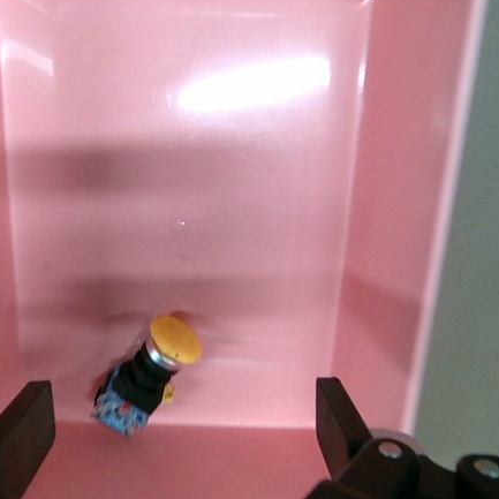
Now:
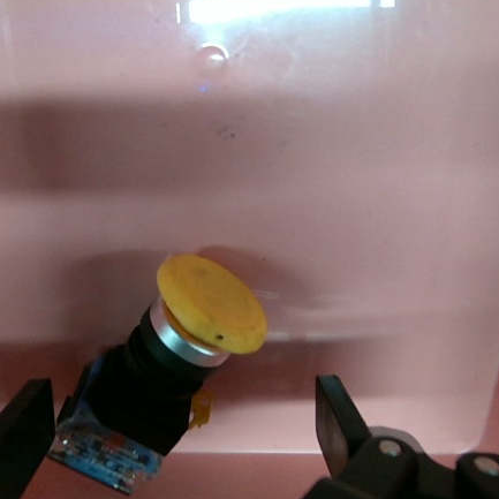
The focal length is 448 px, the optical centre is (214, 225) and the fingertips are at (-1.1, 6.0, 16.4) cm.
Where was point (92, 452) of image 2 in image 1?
[113, 413]
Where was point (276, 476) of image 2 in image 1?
[207, 437]
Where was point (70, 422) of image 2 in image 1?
[104, 397]
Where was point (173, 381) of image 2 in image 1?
[155, 377]
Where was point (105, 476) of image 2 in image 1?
[118, 428]
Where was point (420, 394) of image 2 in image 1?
[290, 394]
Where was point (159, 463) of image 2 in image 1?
[146, 420]
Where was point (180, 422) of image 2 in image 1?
[158, 398]
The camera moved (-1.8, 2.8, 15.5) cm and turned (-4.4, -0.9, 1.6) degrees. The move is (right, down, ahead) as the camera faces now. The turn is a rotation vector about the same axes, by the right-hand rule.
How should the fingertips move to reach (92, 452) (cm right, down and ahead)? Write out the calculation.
Same point in image 1: (113, 413)
Lens distortion: small
Without the rotation = (113, 413) rotated by (4.4, 0.9, -1.6) degrees = (128, 376)
Shift in y = 376 - 452 = -76 px
Pixels from centre = 376 - 225 = 151 px
Depth = (focal length * move down - pixels from centre * move ahead) / shift = (448 * 2.8 - 151 * 15.5) / (-76) = (1254.4 - 2340.5) / (-76) = -1086.1 / (-76) = 14.3 cm
Right of the camera = (x - centre x) * depth / focal length = (92 - 214) * 14.3 / 448 = -3.9 cm
Down from the camera = (y - centre y) * depth / focal length = (452 - 225) * 14.3 / 448 = 7.2 cm
From the fingertips = (right, down, depth) - fingertips = (-3.9, 7.2, 14.3) - (-1.1, 6.0, 16.4) = (-2.8, 1.2, -2.1) cm
If I closed now, would that point be between the fingertips? maybe
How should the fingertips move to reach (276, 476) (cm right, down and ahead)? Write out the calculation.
Same point in image 1: (207, 437)
Lens distortion: small
Without the rotation = (207, 437) rotated by (4.4, 0.9, -1.6) degrees = (219, 396)
Shift in y = 396 - 476 = -80 px
Pixels from centre = 396 - 225 = 171 px
Depth = (focal length * move down - pixels from centre * move ahead) / shift = (448 * 2.8 - 171 * 15.5) / (-80) = (1254.4 - 2650.5) / (-80) = -1396.1 / (-80) = 17.5 cm
Right of the camera = (x - centre x) * depth / focal length = (276 - 214) * 17.5 / 448 = 2.4 cm
Down from the camera = (y - centre y) * depth / focal length = (476 - 225) * 17.5 / 448 = 9.8 cm
From the fingertips = (right, down, depth) - fingertips = (2.4, 9.8, 17.5) - (-1.1, 6.0, 16.4) = (3.5, 3.8, 1.1) cm
If I closed now, would that point be between the fingertips? no
